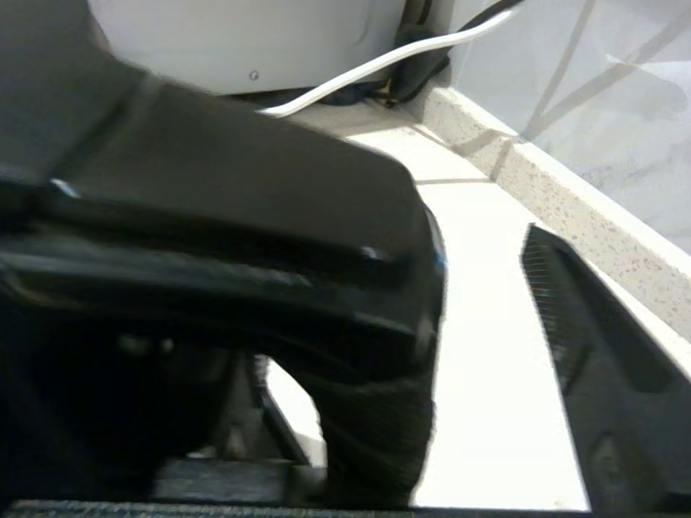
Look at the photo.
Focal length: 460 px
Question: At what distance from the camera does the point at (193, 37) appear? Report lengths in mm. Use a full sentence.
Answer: The distance from the camera to the point at (193, 37) is 349 mm.

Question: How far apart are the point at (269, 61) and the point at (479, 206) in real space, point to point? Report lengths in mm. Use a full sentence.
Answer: The vector from the point at (269, 61) to the point at (479, 206) has a length of 216 mm.

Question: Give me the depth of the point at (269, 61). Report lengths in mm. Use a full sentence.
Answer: Relative to the camera, the point at (269, 61) sits at a depth of 394 mm.

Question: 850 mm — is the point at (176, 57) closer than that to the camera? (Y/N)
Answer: Y

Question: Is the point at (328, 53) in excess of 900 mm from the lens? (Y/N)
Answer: N

